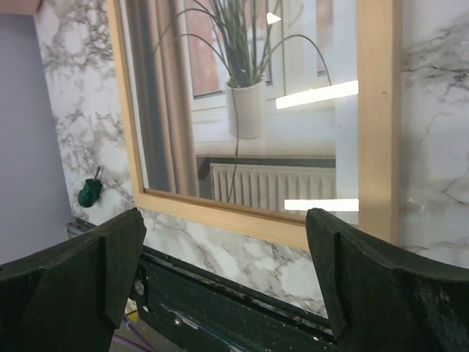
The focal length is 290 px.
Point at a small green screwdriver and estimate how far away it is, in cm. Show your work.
Pixel: (90, 192)
Endpoints: (84, 182), (101, 191)
Size in the image = sqrt((101 - 84)^2 + (191 - 182)^2) = 19 px
Real size: about 3.4 cm
Distance from the camera = focal length * real size / size in the image = 290 * 3.4 / 19 = 51.9 cm
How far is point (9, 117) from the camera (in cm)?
64.6
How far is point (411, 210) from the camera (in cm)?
18.8
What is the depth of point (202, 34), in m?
0.286
